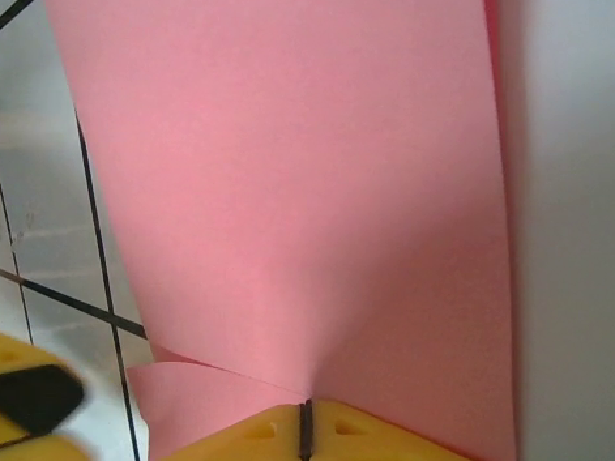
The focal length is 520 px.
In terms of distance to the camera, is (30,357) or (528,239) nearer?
(528,239)

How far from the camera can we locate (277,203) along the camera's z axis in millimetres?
92

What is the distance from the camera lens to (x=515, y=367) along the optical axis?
6.6 centimetres

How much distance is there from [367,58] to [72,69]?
0.10 m

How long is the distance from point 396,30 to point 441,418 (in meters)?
0.06

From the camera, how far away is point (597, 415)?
60 mm

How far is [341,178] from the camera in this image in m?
0.08

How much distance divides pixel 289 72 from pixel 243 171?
0.02m

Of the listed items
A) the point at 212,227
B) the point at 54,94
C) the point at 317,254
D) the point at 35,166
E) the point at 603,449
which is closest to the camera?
the point at 603,449

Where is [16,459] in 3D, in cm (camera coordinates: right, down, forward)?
(-5.6, 4.4, 9.6)

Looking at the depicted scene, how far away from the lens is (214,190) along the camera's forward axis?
0.341ft

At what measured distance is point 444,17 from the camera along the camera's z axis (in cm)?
6.3

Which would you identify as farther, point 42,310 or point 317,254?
point 42,310

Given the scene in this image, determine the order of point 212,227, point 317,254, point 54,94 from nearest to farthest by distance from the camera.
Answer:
point 317,254 → point 212,227 → point 54,94

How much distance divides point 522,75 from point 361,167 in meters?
0.03

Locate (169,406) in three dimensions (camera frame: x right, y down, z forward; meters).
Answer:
(-0.037, 0.047, 0.137)

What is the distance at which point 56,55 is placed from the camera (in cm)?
15.0

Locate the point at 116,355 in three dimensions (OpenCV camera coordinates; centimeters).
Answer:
(-6.1, 4.0, 16.1)

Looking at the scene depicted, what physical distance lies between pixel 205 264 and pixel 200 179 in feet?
0.06

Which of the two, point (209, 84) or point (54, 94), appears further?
point (54, 94)

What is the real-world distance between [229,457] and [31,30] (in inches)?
5.94

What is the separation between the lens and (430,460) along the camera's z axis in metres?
0.07

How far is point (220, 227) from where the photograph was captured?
0.347 ft
